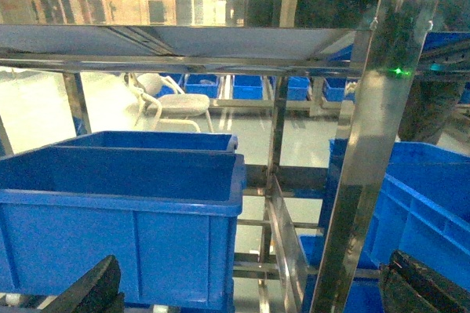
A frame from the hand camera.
In the wrist camera image, what side-to-side and up-down translation aligns the tool tip with the shiny stainless-steel rack? Use mm.
107 to the right; 54 up
What's the remaining forward stroke to the shiny stainless-steel rack? Use mm. Just the number.
174
